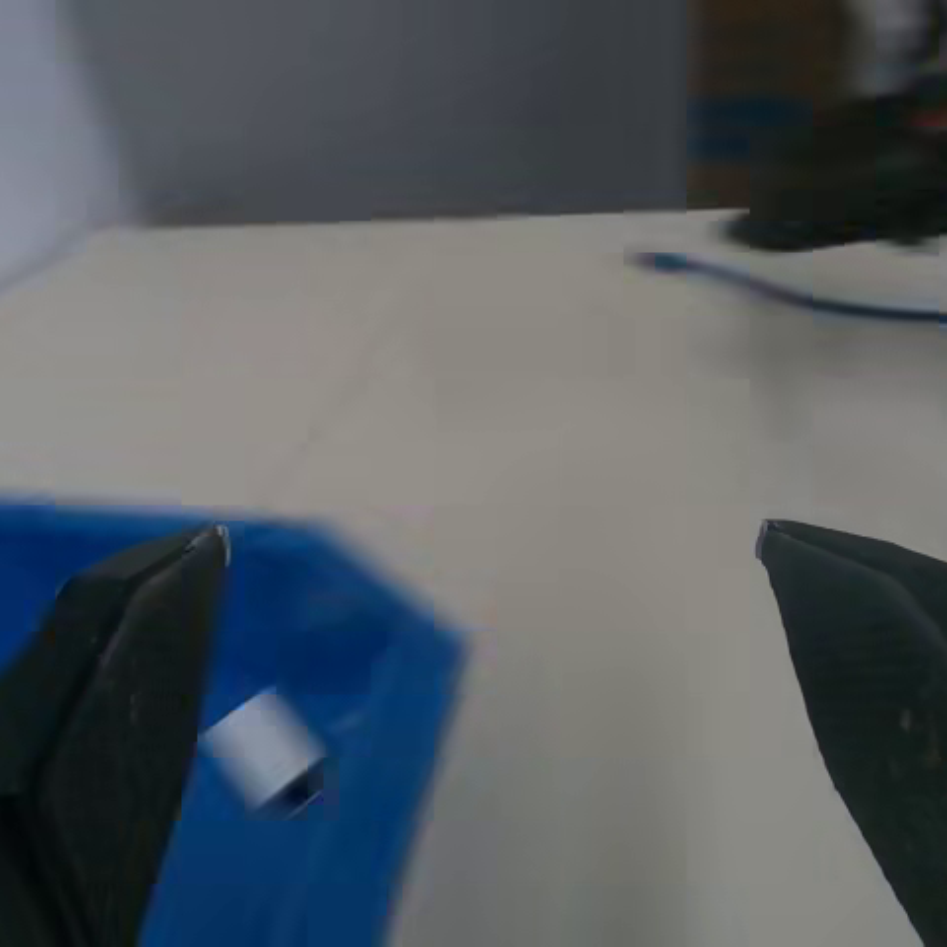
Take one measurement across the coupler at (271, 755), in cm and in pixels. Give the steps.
True size ≈ 2.9 cm
Endpoints: (233, 786), (307, 727)
Size in the image = √((307 − 233)² + (786 − 727)²) = 95 px
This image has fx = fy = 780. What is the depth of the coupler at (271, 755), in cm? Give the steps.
Distance = focal length × true size ÷ size in the image = 780 × 2.9 ÷ 95 = 23.8 cm
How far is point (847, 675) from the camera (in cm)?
8.1
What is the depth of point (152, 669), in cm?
7.6
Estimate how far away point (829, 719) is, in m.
0.085
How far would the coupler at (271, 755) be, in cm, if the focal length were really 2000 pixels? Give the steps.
Distance = focal length × true size ÷ size in the image = 2000 × 2.9 ÷ 95 = 61.1 cm
